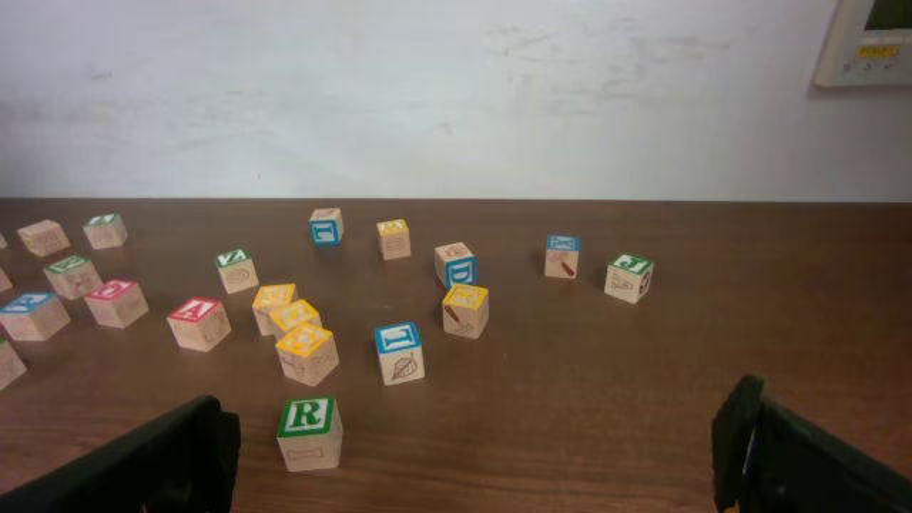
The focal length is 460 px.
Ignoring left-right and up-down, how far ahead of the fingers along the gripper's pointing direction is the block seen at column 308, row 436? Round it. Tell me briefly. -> Roughly 13 cm ahead of the tips.
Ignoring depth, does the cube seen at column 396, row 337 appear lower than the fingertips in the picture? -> No.
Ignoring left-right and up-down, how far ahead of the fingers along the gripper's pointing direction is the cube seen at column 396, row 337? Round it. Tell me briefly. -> Roughly 21 cm ahead of the tips.
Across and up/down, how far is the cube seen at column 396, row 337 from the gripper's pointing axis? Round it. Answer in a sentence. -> It's 4 cm left and 12 cm down in the gripper's frame.
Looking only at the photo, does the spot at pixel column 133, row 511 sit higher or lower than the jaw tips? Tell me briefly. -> In the photo, the spot at pixel column 133, row 511 appears lower than the jaw tips.
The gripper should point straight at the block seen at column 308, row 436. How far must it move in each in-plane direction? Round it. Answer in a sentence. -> It needs 8 cm left and 14 cm down.
